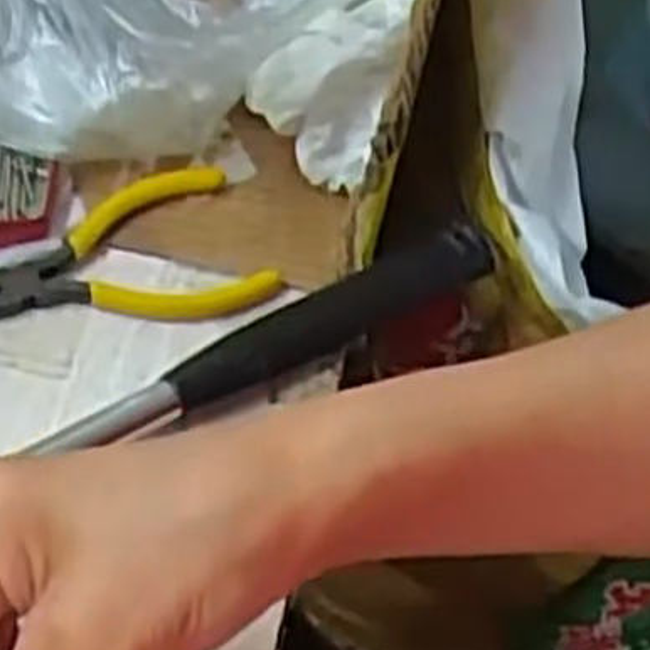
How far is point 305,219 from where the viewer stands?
0.478 meters

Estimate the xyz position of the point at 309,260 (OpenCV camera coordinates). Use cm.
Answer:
(-0.6, -2.3, 46.6)

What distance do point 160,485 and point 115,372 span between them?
0.150 m

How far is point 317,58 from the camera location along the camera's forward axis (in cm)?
48.8

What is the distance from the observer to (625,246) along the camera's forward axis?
3.355 ft

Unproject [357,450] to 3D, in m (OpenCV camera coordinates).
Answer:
(0.007, 0.027, 0.291)

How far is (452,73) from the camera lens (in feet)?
1.730

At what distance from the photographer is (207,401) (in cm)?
40.6

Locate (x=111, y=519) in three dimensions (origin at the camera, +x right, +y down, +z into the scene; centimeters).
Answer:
(-4.4, 4.0, 26.9)

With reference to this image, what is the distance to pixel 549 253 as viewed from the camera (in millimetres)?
485

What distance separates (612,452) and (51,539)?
143 millimetres

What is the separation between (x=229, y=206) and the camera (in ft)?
1.554

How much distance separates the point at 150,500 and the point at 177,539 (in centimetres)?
1.0

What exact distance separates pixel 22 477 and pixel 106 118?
207 mm

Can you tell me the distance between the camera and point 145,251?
456 mm

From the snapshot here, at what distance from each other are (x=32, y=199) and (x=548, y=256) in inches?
7.39

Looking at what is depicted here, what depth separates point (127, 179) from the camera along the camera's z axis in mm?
476
